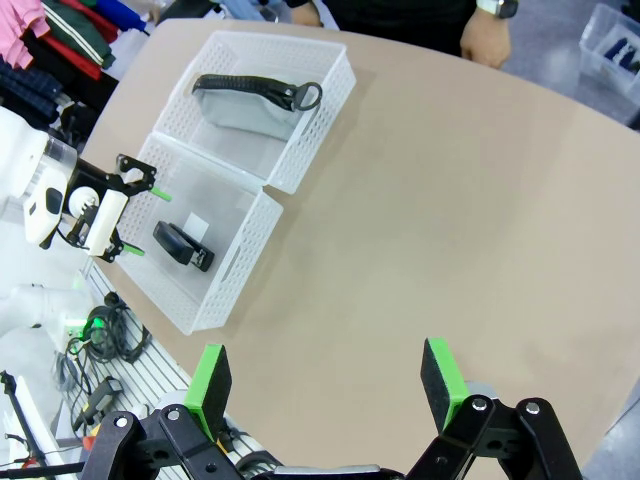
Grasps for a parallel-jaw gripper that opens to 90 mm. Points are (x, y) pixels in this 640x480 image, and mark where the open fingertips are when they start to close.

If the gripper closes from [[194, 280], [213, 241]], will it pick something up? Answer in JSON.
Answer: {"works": false, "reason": "slips"}

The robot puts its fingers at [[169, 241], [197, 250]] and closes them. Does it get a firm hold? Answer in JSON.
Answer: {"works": false, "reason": "too_narrow"}

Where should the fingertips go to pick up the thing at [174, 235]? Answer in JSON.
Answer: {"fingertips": [[170, 260], [197, 231]]}

